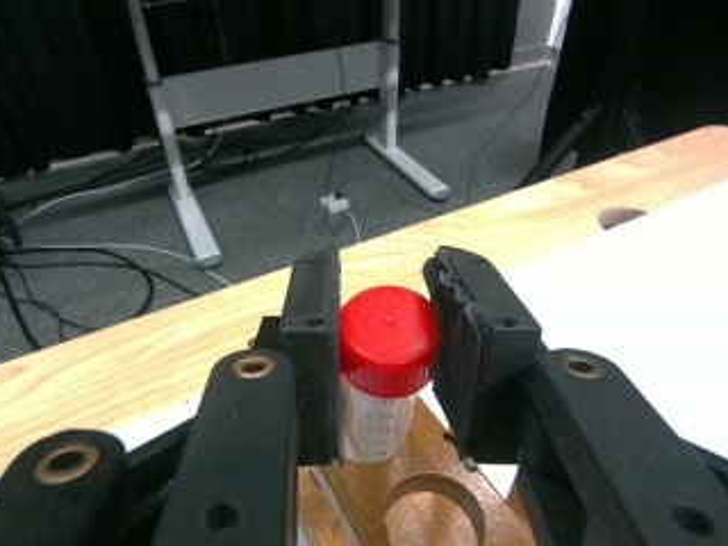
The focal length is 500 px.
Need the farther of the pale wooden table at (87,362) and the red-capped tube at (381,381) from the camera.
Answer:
The pale wooden table
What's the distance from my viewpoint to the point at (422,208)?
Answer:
1538mm
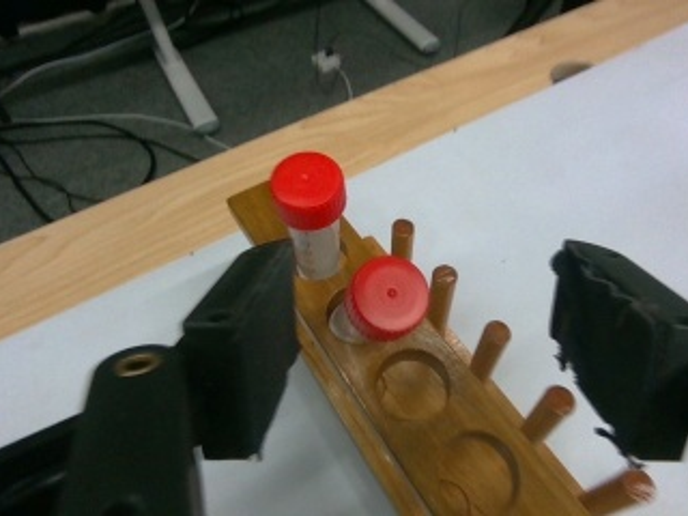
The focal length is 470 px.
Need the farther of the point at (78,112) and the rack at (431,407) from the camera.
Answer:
The point at (78,112)
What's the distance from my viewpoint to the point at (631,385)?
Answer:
72mm
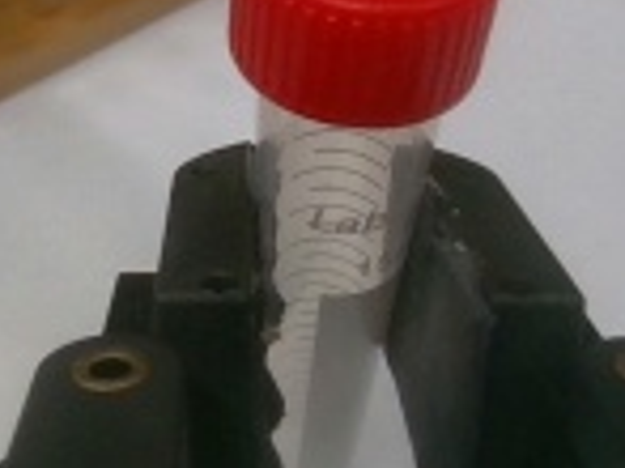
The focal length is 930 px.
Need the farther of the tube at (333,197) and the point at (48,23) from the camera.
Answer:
The point at (48,23)
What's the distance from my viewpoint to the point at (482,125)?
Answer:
283mm
